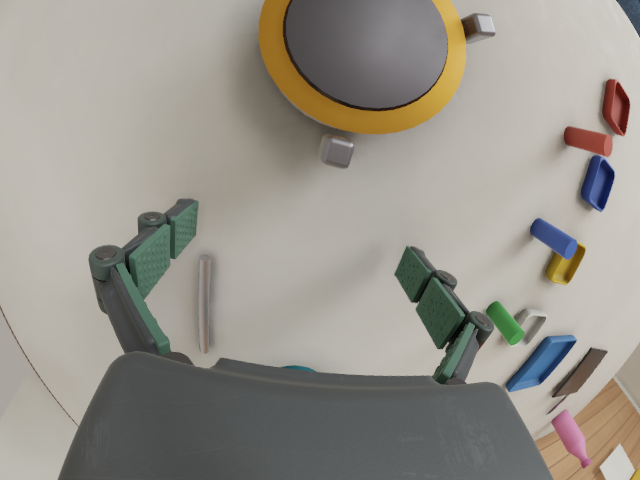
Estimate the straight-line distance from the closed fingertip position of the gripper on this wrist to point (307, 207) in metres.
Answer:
0.028

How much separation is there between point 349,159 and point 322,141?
2.1 cm

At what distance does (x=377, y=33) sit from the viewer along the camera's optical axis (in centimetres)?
9.7

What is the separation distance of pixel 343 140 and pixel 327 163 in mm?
13

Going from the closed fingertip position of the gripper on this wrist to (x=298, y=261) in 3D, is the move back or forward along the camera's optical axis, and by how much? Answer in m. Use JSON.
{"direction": "forward", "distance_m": 0.034}

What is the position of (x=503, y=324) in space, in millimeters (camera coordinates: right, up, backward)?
(183, -84, -215)

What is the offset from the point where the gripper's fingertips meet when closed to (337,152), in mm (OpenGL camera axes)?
(19, 40, 53)

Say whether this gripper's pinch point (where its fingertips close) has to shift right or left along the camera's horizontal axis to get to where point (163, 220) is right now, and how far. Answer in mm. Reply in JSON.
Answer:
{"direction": "left", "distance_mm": 67}

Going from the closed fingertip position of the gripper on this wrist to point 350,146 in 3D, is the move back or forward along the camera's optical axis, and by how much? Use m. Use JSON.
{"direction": "back", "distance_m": 0.054}

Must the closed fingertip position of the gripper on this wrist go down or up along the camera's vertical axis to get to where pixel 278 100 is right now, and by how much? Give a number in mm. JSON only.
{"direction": "up", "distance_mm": 89}

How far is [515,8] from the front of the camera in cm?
11.7

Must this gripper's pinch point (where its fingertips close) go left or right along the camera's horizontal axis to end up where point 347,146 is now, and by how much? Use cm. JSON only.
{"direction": "right", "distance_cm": 2.3}

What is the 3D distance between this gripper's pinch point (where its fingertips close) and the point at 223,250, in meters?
0.068

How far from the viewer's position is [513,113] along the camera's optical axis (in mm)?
159

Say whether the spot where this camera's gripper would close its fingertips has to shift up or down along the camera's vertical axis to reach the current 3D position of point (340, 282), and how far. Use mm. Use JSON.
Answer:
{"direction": "down", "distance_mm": 34}

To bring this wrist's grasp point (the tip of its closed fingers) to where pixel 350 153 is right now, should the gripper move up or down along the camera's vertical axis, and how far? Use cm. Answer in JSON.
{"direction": "up", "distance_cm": 3.9}

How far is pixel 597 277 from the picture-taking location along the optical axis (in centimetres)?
25.5

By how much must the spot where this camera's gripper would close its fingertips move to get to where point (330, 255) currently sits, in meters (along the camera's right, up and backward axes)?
(0.019, -0.012, -0.033)

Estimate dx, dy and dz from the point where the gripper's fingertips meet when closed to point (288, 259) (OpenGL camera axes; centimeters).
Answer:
(-1.3, -1.5, -3.2)

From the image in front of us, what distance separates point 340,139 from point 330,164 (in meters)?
0.012
